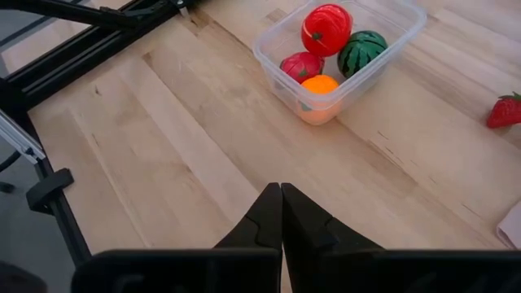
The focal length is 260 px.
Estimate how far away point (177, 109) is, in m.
0.384
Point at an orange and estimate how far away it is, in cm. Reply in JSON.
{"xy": [321, 85], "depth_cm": 30.3}
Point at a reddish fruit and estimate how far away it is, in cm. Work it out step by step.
Pixel: (505, 114)
Edges: (503, 96), (503, 126)
Apparent size = 126 - 96 = 30 px
True size ≈ 3.4 cm
Distance from the camera = focal length · true size / apparent size = 260 · 3.4 / 30 = 29.5 cm
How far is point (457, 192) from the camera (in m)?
0.280
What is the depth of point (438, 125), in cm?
31.6
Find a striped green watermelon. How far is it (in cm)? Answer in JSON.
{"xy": [366, 45], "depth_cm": 30.6}
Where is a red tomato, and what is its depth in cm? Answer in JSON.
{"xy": [328, 23], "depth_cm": 29.8}
